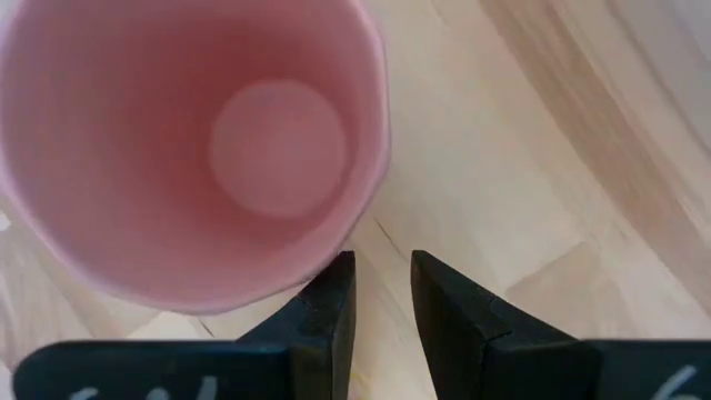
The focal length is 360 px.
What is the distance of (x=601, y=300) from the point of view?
0.571ft

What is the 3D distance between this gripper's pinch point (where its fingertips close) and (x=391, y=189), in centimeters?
6.9

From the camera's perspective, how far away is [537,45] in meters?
0.17

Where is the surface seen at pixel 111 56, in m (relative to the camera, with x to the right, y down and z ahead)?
(-0.065, -0.040, 0.096)

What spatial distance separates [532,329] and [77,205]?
103 millimetres

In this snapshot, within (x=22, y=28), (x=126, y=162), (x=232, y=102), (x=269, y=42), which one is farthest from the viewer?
(x=232, y=102)

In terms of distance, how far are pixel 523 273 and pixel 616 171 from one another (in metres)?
0.07

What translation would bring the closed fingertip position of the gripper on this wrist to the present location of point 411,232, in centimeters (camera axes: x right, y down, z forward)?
(1.8, -0.4, 6.5)

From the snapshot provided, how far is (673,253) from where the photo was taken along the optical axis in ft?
0.57

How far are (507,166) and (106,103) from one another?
0.528 feet

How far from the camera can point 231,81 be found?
0.15 metres

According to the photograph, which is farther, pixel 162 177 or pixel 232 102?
pixel 232 102

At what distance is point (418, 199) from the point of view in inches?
6.82

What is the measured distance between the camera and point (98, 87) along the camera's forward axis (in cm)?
9.6

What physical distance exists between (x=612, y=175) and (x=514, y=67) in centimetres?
7.0

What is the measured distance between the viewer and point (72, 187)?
0.09 metres

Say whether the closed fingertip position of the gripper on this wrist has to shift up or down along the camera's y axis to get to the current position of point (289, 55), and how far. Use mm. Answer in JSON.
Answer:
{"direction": "up", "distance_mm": 73}

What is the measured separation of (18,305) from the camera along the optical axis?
0.584ft

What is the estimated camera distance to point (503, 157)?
0.564 feet

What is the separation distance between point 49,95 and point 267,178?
8.8 centimetres

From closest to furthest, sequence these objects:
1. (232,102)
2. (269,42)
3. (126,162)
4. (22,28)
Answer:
(22,28), (126,162), (269,42), (232,102)

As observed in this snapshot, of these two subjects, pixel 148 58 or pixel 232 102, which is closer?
pixel 148 58

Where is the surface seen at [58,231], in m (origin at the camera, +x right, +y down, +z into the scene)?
(-0.065, 0.006, 0.078)

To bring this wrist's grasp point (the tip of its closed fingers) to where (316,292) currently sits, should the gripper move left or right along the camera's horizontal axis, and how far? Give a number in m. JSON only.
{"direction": "left", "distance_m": 0.018}

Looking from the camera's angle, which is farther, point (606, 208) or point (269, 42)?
point (606, 208)

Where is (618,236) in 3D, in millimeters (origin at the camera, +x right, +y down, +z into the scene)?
(129, 16, 173)

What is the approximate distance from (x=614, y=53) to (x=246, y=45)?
6.66 inches
